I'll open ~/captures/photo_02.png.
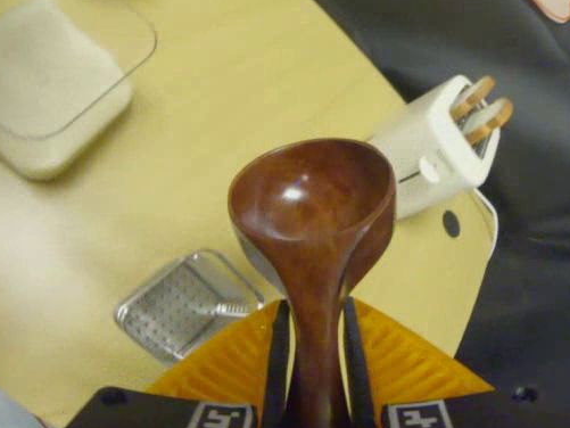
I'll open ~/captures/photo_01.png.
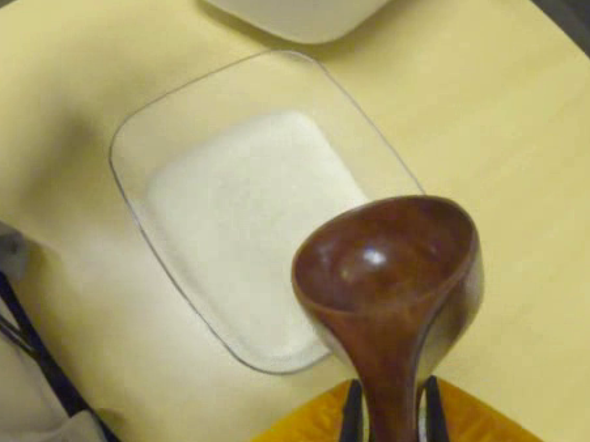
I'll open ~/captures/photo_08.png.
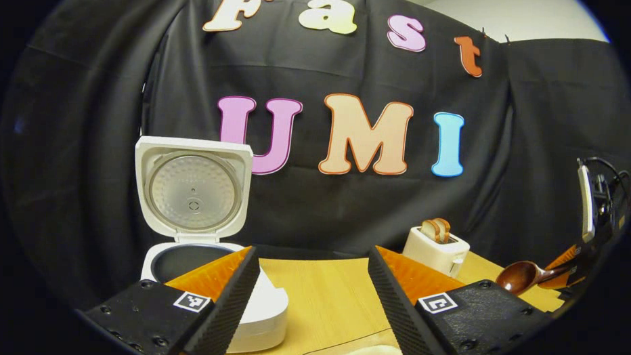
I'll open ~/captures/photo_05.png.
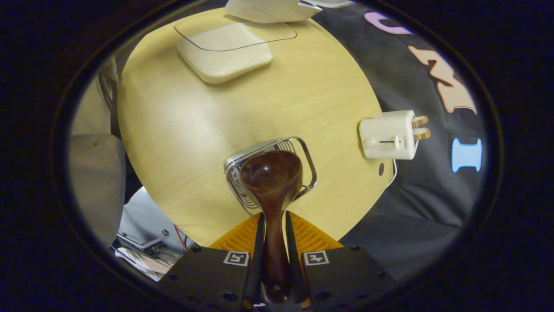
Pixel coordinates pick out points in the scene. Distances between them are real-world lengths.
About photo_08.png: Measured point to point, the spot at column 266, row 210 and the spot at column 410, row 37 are nine hundred eighty-three millimetres apart.
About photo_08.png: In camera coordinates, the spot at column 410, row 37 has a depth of six hundred fifty-four millimetres.
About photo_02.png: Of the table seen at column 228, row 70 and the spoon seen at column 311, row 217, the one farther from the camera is the table.
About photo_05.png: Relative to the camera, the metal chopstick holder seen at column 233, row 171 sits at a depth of two hundred two millimetres.
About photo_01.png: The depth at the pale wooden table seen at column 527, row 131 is four hundred eleven millimetres.
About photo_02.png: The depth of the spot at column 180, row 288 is three hundred twenty-four millimetres.
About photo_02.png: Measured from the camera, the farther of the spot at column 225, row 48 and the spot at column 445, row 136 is the spot at column 225, row 48.
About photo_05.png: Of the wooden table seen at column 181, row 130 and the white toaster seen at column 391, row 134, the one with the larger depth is the white toaster.
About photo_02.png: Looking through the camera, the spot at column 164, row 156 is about three hundred sixty-two millimetres away.
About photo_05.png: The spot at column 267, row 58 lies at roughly one hundred ninety-seven millimetres from the camera.
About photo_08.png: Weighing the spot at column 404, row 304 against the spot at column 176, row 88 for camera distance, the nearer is the spot at column 404, row 304.
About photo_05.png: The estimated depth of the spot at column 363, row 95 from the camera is three hundred sixty-two millimetres.
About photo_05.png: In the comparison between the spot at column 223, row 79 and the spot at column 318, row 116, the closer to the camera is the spot at column 223, row 79.
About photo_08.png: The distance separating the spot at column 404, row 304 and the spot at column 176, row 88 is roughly eight hundred seventy-seven millimetres.
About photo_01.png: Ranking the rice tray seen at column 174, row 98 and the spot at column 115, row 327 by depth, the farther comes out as the rice tray seen at column 174, row 98.
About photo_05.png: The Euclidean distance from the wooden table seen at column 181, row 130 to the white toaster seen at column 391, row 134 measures four hundred twenty-six millimetres.
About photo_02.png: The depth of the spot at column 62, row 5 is three hundred nineteen millimetres.
